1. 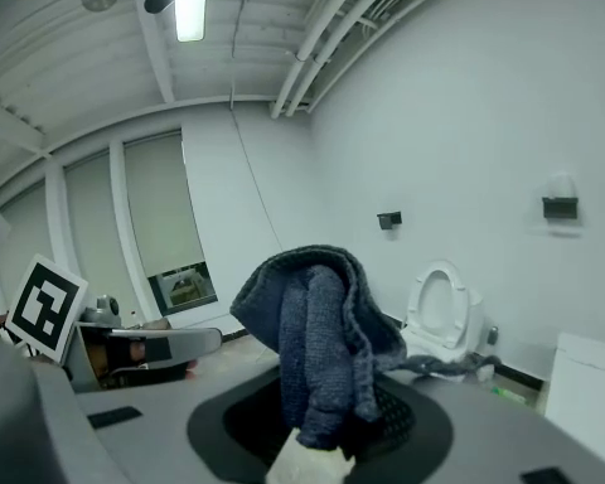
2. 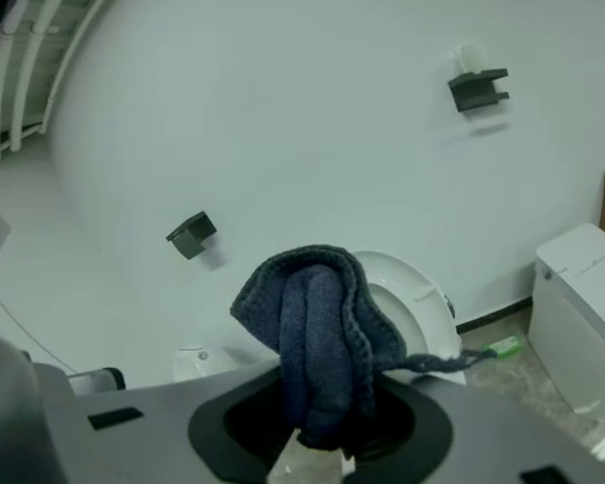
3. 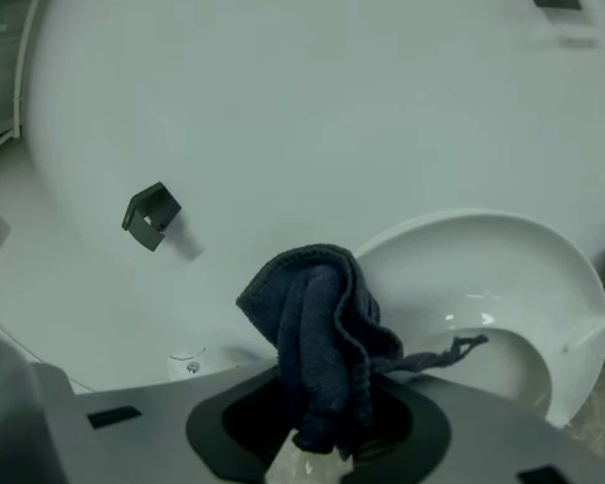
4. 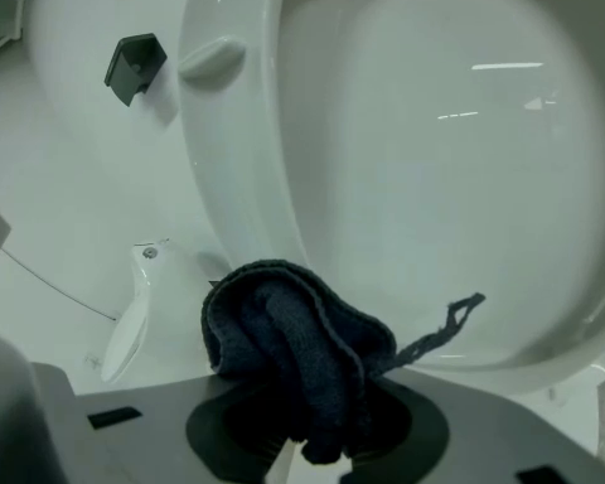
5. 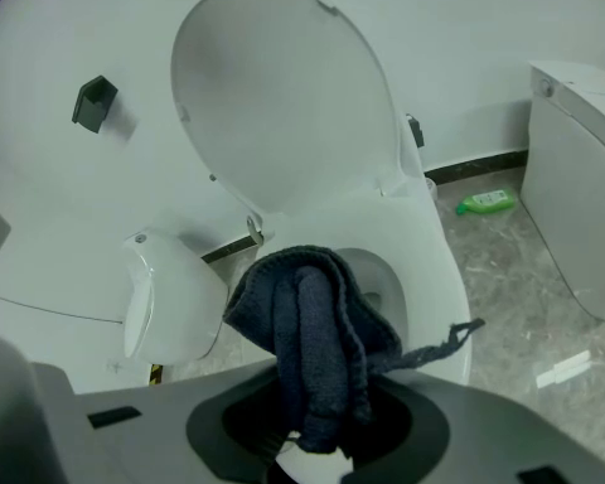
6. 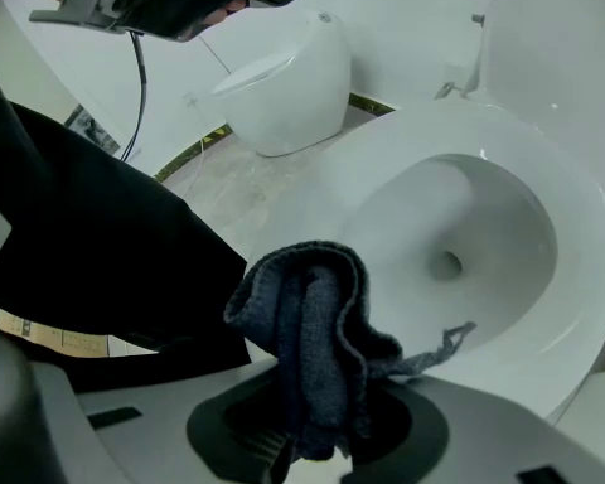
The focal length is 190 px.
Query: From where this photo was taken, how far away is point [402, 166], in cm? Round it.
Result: ~21 cm
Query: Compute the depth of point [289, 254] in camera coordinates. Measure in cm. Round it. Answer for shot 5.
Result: ~10 cm
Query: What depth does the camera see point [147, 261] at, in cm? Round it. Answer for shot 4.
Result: ~60 cm
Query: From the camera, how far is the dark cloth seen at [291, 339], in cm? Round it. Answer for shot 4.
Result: ~8 cm
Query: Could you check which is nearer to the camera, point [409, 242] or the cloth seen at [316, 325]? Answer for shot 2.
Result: The cloth seen at [316, 325]
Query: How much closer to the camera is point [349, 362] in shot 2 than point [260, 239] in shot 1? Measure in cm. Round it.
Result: 213 cm
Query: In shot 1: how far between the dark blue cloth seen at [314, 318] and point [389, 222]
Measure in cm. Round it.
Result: ~152 cm
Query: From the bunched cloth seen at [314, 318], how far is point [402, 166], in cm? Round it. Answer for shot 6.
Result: ~22 cm
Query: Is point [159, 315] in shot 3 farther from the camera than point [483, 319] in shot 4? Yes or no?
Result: Yes
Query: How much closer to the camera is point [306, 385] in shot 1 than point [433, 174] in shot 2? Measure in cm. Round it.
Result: 46 cm
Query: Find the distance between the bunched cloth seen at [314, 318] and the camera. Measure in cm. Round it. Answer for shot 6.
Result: ~8 cm
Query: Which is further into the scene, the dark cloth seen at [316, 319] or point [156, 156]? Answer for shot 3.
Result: Point [156, 156]
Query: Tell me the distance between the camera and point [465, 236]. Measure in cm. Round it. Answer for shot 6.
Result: ~31 cm
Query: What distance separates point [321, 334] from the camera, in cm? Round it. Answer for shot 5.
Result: ~7 cm
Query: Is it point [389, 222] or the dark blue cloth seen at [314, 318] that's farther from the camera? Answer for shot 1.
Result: Point [389, 222]
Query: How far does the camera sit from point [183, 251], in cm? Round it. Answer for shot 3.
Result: ~63 cm
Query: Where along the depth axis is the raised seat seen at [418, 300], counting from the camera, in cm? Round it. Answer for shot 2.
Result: ~34 cm
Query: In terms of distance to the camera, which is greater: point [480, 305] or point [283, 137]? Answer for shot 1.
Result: Point [283, 137]
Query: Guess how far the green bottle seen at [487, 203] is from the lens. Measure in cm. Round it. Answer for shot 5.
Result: ~53 cm
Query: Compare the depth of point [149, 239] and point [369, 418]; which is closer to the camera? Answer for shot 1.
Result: Point [369, 418]
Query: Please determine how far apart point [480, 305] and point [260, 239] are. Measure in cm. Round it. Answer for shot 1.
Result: ~209 cm
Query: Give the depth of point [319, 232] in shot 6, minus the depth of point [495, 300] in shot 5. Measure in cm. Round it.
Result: -21 cm
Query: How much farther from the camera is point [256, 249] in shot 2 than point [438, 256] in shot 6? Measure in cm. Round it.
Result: 40 cm
